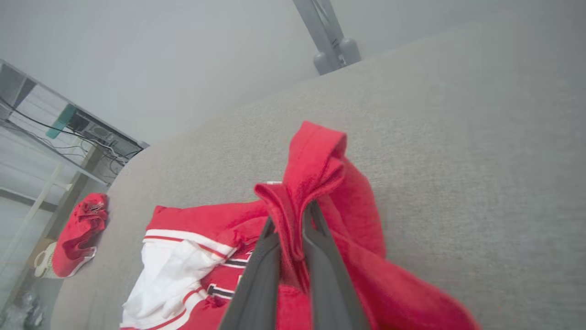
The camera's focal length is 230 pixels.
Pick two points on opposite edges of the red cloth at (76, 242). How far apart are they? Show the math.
True size ≈ 19.1 cm
Opposite edges: (62, 276), (98, 193)
Apparent size = √((98 − 62)² + (276 − 193)²) = 90 px
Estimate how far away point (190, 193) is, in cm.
32.6
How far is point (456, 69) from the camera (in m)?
0.204
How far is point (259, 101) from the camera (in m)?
0.374
